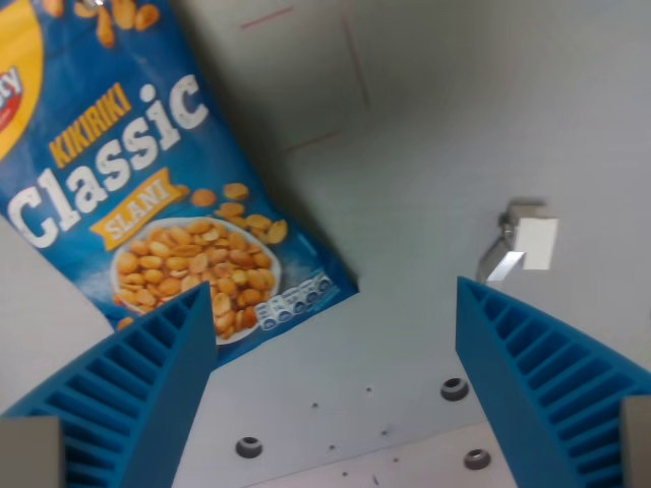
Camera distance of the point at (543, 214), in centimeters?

34.1 cm

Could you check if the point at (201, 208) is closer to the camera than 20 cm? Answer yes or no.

no

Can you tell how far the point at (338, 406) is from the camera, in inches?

15.8 in

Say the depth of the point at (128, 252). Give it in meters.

0.319 m

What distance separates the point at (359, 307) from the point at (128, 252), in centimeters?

13.8 cm

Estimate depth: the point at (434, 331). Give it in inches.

15.1 in

